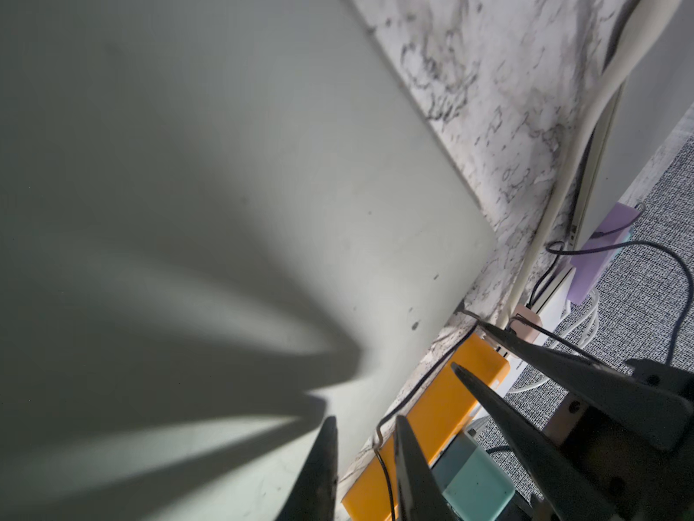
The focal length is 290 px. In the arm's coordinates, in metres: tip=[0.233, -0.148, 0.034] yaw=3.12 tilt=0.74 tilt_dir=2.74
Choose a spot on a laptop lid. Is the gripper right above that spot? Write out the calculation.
Laptop lid: at (204, 202)
Spot straight below the gripper: (340, 405)
Gap right in the picture ≈ -0.018 m
Gap up in the picture ≈ 0.080 m
Picture right, in the arm's axes = (cos(yaw), sin(yaw)) = (cos(3.12), sin(3.12)) = (-1.000, 0.022)
Picture up, in the arm's axes = (-sin(yaw), cos(yaw)) = (-0.022, -1.000)
Move = gap right · picture right + gap up · picture up = -0.018 · (-1.000, 0.022) + 0.080 · (-0.022, -1.000) = (0.016, -0.080) m
Goal = tip + move = (0.233, -0.148) + (0.016, -0.080) = (0.249, -0.228) m
Length of the move = √(0.016² + (-0.080)²) = 0.082 m
Lined up (within 0.02 m)? 0.082 ≥ 0.02, so no
